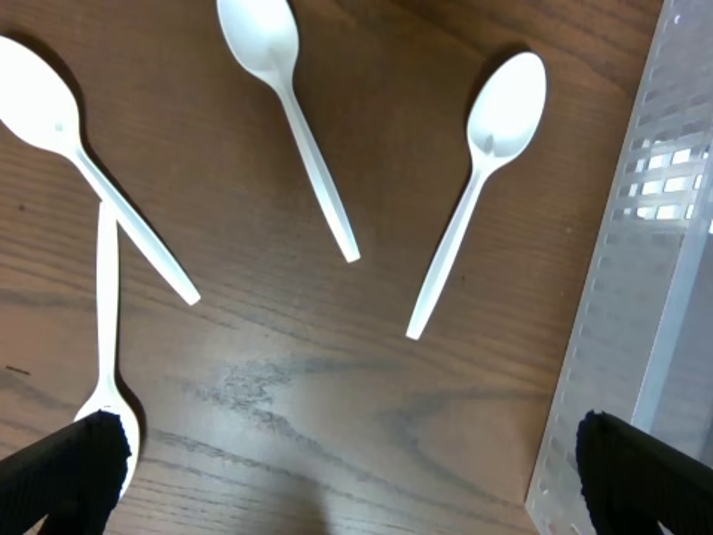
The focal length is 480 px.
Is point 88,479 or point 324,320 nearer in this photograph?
point 88,479

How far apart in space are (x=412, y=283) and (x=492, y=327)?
5.6 centimetres

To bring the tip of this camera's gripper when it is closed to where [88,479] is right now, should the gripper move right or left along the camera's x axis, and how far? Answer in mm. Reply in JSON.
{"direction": "left", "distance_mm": 45}

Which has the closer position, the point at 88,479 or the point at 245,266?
the point at 88,479

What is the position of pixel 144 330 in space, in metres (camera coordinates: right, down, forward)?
(-0.120, 0.036, 0.270)

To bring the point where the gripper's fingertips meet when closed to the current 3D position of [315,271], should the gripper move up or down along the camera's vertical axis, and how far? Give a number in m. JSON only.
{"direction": "up", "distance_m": 0.032}

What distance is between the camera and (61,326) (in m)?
0.265

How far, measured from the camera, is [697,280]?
0.293 meters

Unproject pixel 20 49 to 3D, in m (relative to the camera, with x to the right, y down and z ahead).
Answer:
(-0.171, -0.110, 0.239)

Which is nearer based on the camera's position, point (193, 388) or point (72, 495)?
point (72, 495)

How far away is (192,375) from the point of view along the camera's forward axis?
0.901ft

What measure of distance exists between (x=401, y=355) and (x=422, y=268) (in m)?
0.053

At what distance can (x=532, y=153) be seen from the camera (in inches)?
11.02

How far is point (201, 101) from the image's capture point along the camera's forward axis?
0.261 m

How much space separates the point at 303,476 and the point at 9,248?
0.689 ft

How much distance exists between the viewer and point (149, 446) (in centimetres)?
27.6

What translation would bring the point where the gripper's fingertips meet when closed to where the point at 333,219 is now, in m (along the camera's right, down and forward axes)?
(-0.010, -0.061, 0.177)

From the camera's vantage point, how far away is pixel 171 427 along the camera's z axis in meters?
0.276

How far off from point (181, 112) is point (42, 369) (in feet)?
0.538

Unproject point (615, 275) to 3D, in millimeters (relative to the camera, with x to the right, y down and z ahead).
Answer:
(138, 4, 259)

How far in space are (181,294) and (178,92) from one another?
0.363ft

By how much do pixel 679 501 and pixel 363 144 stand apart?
0.232 m

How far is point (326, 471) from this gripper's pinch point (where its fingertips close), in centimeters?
21.2

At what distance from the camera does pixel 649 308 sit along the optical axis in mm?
221

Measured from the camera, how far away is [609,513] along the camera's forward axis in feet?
0.276
